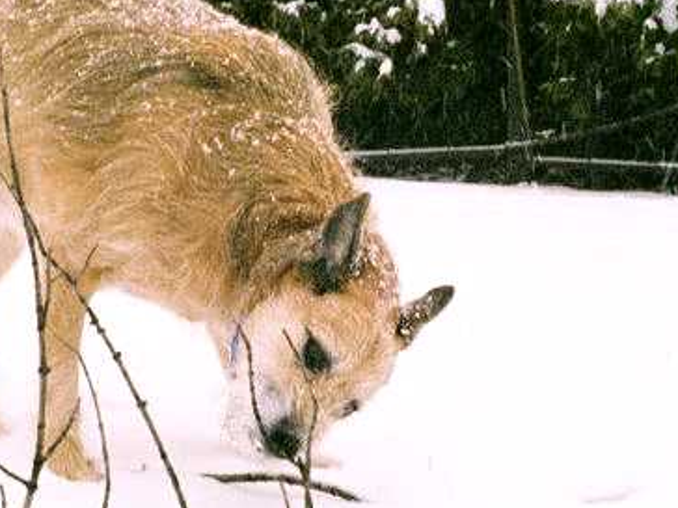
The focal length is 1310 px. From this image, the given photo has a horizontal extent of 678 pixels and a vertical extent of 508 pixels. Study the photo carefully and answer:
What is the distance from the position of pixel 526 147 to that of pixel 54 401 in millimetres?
8728

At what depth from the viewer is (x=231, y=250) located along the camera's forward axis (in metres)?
3.99

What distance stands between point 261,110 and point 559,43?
25.8ft

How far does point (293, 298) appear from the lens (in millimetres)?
3787

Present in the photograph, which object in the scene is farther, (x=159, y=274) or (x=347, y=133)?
(x=347, y=133)

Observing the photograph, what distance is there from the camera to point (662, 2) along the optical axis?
10.9m

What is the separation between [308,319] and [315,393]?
0.70ft

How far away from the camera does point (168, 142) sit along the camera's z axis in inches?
163

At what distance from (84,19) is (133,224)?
931 mm

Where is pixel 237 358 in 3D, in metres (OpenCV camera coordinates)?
(-0.31, 0.32, 3.99)

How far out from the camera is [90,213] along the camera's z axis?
4118 mm

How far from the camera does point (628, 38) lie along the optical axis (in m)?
11.3

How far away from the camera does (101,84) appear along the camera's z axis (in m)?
4.35

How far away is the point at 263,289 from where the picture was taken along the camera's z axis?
3914mm

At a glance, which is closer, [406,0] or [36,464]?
[36,464]

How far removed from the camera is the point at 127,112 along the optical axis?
13.9 ft

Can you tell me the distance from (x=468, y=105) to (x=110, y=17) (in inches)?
349

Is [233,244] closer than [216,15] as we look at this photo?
Yes

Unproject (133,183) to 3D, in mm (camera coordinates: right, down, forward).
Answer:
(-644, -221, 4089)

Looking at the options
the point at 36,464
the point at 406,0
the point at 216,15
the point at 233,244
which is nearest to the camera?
the point at 36,464

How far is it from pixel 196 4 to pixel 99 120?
0.90 m

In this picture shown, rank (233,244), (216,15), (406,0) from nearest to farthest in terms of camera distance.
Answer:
1. (233,244)
2. (216,15)
3. (406,0)

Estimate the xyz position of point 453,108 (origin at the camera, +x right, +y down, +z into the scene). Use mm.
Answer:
(1145, -1452, 13188)
